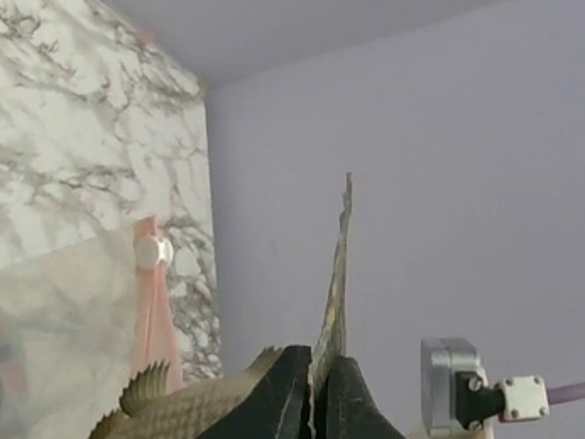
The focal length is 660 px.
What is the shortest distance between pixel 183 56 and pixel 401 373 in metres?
0.52

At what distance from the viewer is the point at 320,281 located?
0.88 metres

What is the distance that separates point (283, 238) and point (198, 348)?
19.3cm

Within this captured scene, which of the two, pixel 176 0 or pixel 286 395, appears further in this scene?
pixel 176 0

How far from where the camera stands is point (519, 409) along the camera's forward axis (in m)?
0.27

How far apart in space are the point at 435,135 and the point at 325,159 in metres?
0.15

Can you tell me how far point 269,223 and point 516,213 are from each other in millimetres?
332

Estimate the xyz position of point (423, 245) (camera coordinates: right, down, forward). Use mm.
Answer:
(167, 34, 832)

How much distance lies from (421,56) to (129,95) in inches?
14.98

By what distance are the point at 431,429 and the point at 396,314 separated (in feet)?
1.79

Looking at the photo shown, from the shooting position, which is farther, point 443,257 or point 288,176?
point 288,176

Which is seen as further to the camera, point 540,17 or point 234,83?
point 234,83

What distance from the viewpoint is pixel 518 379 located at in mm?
271

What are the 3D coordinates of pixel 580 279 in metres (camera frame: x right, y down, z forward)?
(0.337, 0.069, 0.746)

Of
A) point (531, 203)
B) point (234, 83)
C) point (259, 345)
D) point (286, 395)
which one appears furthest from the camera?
point (234, 83)

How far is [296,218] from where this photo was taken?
913 millimetres

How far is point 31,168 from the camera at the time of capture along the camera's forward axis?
63.1 cm

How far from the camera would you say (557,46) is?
826 millimetres

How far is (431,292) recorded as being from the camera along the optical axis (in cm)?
81.3

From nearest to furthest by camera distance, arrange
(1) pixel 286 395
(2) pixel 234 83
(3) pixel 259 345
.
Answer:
(1) pixel 286 395 → (3) pixel 259 345 → (2) pixel 234 83

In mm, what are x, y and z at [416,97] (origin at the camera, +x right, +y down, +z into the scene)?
(165, -161, 887)

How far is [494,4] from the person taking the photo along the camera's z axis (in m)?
0.87

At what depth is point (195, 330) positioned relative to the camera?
32.50 inches
